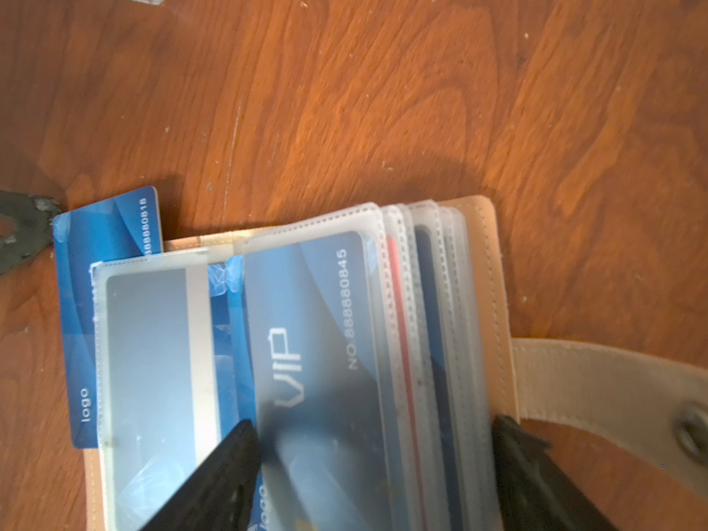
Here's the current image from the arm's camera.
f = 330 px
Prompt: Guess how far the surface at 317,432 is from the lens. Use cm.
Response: 8.7 cm

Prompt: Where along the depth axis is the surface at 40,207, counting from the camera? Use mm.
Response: 145 mm

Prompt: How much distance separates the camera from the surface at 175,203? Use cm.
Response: 13.0 cm

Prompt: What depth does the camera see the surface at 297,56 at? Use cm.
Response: 11.5 cm

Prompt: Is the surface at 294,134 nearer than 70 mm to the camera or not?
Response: No

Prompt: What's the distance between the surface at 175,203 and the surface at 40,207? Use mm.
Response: 64 mm

